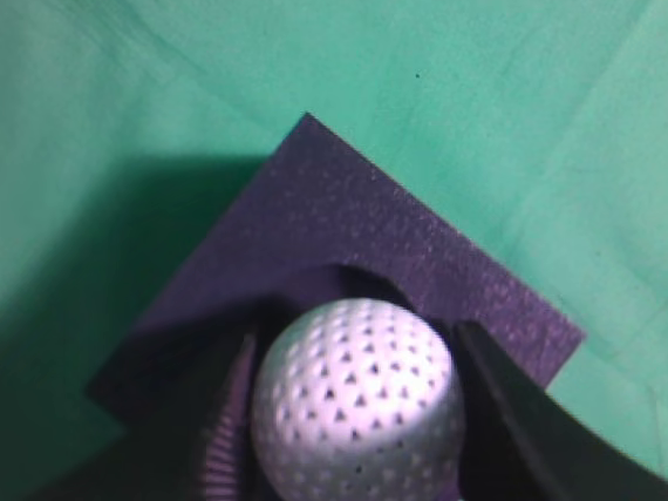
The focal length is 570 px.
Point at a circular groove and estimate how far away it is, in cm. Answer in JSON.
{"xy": [374, 278], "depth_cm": 12.7}
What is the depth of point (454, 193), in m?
0.212
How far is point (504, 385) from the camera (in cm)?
9.0
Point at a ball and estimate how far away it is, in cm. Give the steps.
Location: (356, 401)
Opposite edges: (252, 399), (462, 399)
Apparent span = 462 - 252 = 210 px
True span ≈ 3.3 cm
Distance from the camera = focal length × true span / apparent span = 570 × 3.3 / 210 = 9.0 cm
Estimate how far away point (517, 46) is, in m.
0.217
